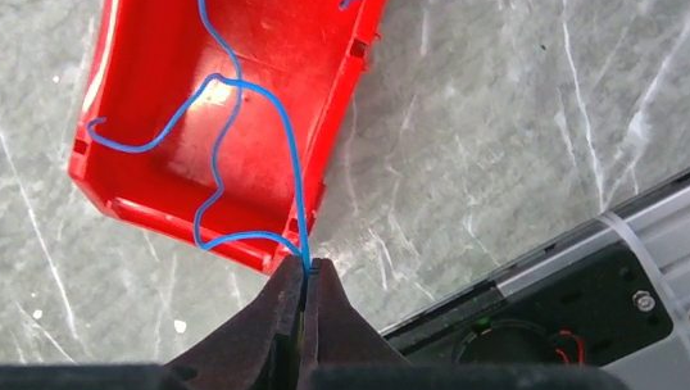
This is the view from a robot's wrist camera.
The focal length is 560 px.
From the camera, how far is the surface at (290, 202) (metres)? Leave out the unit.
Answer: 0.349
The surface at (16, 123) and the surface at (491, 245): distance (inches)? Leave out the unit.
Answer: 12.4
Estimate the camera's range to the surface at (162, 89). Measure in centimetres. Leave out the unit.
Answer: 31.9
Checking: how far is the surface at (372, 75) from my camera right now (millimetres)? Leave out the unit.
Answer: 325
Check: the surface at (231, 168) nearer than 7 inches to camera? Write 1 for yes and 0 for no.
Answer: 0
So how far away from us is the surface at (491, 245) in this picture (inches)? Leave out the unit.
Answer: 13.8
